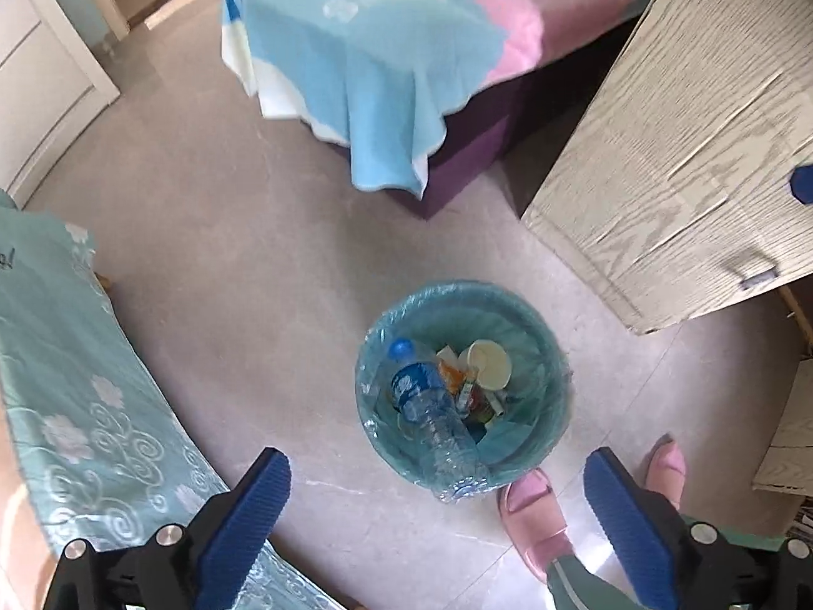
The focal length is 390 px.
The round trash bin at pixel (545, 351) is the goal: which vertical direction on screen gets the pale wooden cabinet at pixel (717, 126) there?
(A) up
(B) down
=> (B)
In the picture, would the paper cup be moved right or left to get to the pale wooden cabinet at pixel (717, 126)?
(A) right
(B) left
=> (A)
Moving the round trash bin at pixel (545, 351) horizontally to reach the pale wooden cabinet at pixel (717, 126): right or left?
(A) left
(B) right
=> (B)
